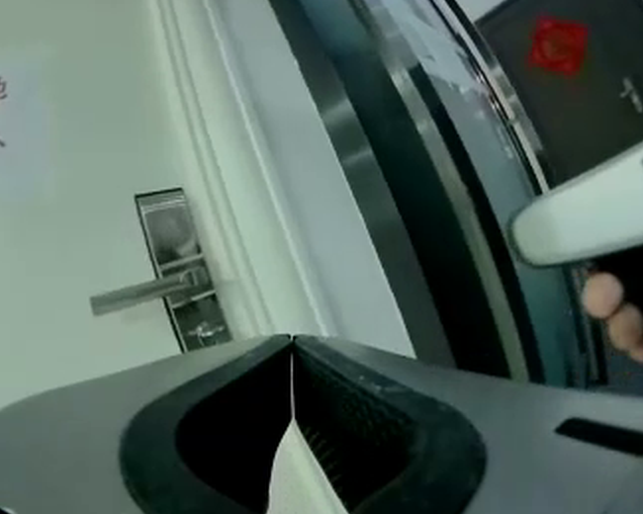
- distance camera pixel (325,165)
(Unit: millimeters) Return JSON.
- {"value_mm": 559}
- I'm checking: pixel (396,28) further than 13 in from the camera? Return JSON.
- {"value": true}
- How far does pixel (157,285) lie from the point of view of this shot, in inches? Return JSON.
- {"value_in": 13.7}
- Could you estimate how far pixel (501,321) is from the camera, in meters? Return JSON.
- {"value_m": 0.491}
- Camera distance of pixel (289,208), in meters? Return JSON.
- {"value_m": 0.477}
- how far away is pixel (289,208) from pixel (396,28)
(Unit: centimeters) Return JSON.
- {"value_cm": 47.8}
